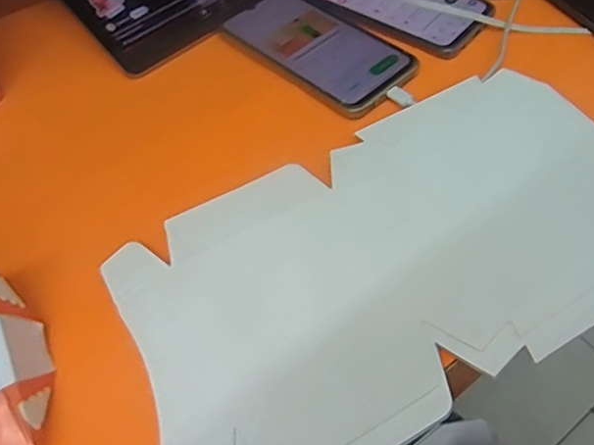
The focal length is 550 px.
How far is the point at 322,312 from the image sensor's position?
0.320 metres

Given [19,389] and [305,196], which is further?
[305,196]

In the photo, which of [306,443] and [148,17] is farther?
[148,17]

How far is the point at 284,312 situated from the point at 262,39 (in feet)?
0.800

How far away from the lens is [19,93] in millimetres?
479

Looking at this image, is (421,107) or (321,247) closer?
(321,247)

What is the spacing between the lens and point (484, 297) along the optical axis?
30.2cm

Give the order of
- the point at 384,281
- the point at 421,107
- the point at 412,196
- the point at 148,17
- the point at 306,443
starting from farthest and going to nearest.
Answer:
the point at 148,17 → the point at 421,107 → the point at 412,196 → the point at 384,281 → the point at 306,443

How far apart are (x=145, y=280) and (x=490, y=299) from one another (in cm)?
20.1

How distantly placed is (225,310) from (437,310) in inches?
4.79

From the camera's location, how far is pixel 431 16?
44.1cm

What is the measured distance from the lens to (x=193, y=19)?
1.597 ft

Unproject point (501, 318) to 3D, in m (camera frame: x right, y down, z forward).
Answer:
(0.113, 0.052, 0.290)

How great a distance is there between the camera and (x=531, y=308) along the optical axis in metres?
0.292

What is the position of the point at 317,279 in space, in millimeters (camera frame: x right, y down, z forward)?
(14, 33, 331)

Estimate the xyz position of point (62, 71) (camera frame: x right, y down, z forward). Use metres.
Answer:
(-0.189, -0.127, 0.484)

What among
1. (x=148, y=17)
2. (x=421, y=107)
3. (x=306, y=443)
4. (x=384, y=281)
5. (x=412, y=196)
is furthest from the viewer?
(x=148, y=17)

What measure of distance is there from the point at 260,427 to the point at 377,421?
5.8 cm

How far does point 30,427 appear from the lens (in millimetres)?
295

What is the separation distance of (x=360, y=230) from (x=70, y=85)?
0.285 metres

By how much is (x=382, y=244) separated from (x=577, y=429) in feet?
2.878

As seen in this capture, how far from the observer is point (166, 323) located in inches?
12.88

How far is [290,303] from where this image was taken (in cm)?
32.8
